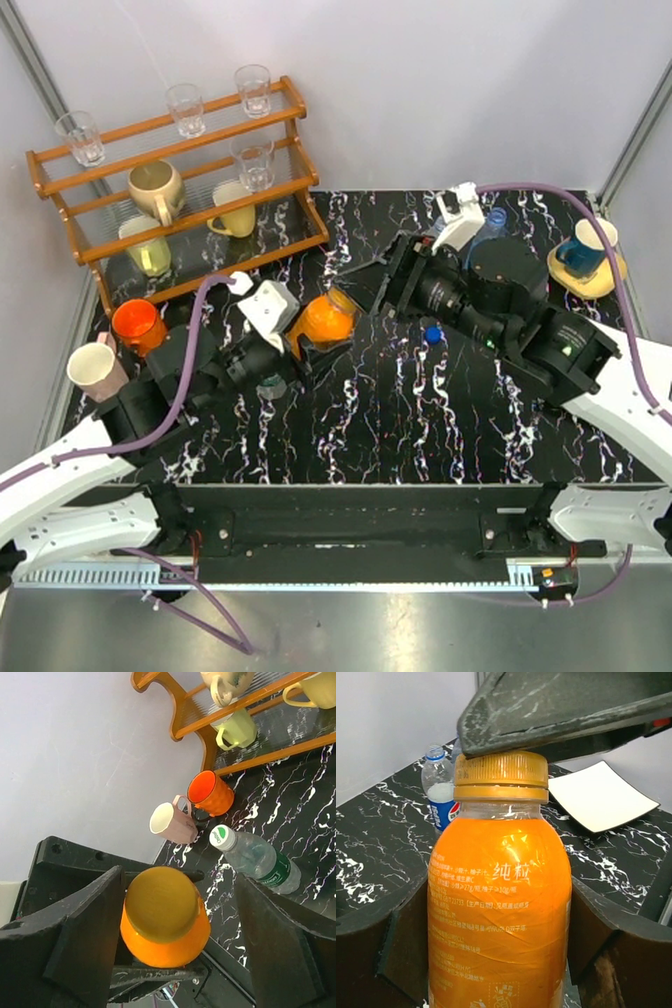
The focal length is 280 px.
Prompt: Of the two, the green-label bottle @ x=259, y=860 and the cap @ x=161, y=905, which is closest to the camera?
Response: the cap

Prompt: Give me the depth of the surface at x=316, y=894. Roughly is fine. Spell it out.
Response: four hundred sixty-three millimetres

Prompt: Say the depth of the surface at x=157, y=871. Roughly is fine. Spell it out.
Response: one hundred fifty-one millimetres

